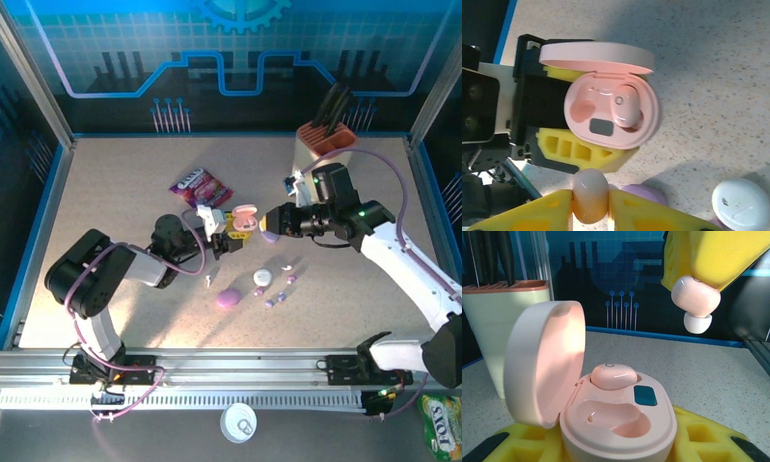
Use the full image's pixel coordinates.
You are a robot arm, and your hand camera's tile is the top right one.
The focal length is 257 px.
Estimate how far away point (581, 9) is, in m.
0.464
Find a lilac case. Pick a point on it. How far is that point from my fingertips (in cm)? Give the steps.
Where the fingertips would meet: at (590, 202), depth ≈ 9.3 cm
Lilac case: at (648, 193), depth ≈ 30.2 cm
Forward = object depth − fingertip depth = 30.2 − 9.3 = 20.9 cm
Right of the fingertips ≈ 7.1 cm
Down from the fingertips ≈ 6.7 cm
Total distance = √(forward² + right² + down²) = √(20.9² + 7.1² + 6.7²) = 23.1 cm
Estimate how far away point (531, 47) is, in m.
0.196
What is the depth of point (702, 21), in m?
0.302
